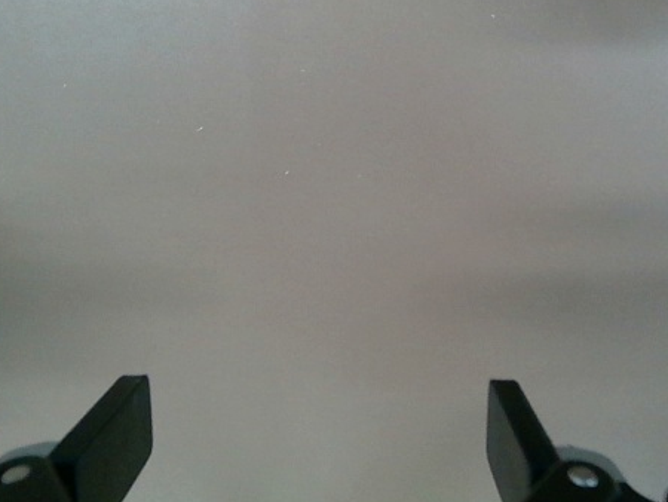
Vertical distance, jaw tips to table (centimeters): 37.8
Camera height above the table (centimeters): 52.6
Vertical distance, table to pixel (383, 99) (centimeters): 0.0
